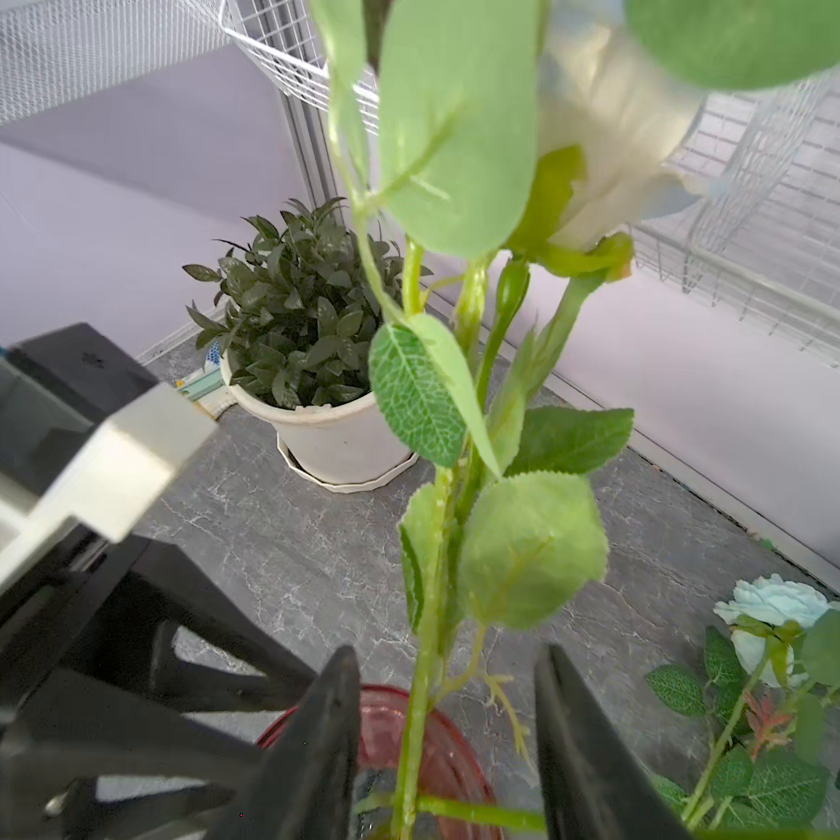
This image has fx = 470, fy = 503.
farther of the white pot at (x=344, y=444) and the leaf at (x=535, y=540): white pot
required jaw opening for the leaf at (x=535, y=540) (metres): 0.04
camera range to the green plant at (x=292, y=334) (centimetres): 37
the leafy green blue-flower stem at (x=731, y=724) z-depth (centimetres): 32
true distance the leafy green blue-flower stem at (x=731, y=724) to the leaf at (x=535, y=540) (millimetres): 318
